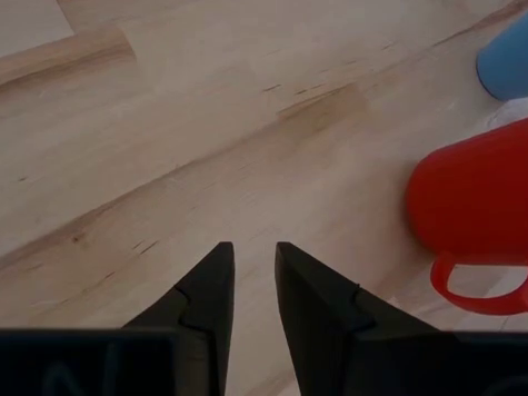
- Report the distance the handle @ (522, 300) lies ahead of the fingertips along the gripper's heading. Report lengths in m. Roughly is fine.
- Approximately 0.05 meters.
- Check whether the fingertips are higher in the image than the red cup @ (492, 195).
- No.
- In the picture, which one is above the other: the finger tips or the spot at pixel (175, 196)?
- The spot at pixel (175, 196) appears above the finger tips in the picture.
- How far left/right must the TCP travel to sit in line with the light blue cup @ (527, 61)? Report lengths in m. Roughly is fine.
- I'd say 0.22 meters to the right.
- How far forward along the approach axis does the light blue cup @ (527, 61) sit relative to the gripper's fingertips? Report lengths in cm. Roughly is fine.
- Roughly 20 centimeters.
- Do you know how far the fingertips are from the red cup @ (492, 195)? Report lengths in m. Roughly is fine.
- About 0.16 meters from the red cup @ (492, 195).
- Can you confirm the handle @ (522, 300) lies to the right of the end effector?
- Yes
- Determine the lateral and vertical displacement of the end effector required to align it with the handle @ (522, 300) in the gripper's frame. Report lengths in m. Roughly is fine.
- Go 0.13 meters to the right and 0.05 meters down.
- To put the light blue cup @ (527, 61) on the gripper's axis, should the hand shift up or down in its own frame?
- The gripper should go up.
